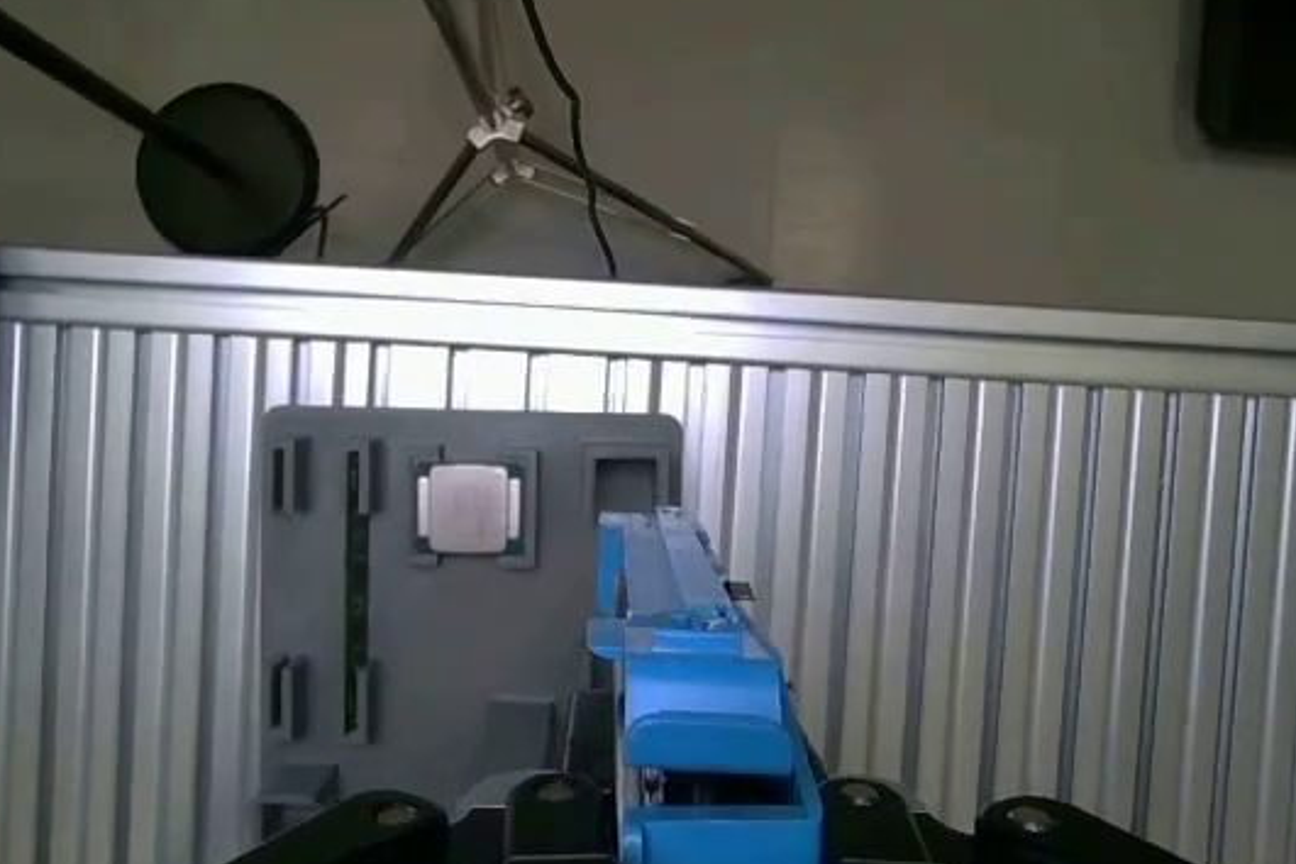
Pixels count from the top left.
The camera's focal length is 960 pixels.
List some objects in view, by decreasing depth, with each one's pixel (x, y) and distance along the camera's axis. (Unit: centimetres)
- black round stand: [267, 198], 125.1 cm
- silver square chip: [462, 508], 45.5 cm

